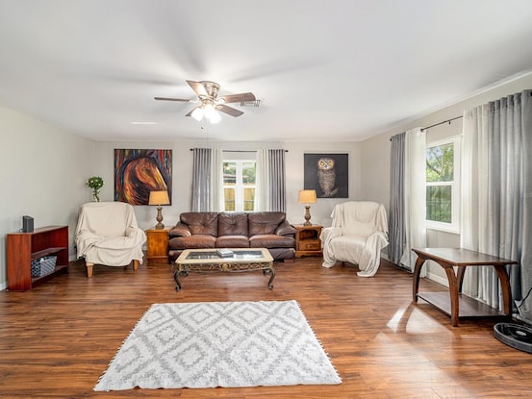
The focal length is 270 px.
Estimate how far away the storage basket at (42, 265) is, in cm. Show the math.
Opposite edges: (30, 266), (55, 266)
Physical span ~ 34.9 cm
Span in the image = 55 - 30 = 25 px
Depth = focal length * physical span / span in the image = 270 * 34.9 / 25 = 376.9 cm
